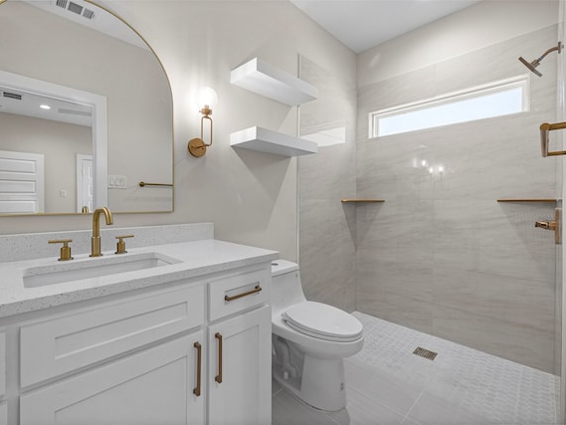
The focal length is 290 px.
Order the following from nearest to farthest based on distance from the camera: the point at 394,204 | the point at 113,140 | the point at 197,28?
the point at 113,140
the point at 197,28
the point at 394,204

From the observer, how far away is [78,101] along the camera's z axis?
125 cm

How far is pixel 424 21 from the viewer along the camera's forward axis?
8.25 ft

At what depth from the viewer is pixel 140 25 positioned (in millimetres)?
1433

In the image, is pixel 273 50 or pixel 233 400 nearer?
pixel 233 400

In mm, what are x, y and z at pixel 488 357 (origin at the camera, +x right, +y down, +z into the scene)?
(1518, 1074, 2205)

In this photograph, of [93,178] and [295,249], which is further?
[295,249]

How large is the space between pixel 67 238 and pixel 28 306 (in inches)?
25.4

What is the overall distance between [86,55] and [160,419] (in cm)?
151

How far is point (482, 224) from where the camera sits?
2.27 metres

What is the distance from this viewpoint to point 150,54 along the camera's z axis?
4.79 ft

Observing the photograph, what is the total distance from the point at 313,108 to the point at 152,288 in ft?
6.68

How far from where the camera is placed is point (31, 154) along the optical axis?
1.12 m

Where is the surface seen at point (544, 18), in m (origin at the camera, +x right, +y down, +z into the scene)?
(1.76, -1.31, 2.03)

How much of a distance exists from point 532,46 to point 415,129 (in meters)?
0.88

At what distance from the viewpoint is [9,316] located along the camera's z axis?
63 centimetres

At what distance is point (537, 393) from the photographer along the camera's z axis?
180cm

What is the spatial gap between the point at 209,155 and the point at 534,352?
2.59 metres

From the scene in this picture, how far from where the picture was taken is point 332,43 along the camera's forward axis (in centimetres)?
268

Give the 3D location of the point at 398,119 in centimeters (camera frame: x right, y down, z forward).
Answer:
(108, -87, 275)

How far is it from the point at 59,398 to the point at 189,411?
0.43m

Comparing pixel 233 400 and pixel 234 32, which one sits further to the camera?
pixel 234 32

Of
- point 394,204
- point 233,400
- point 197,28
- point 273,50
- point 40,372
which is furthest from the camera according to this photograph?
point 394,204
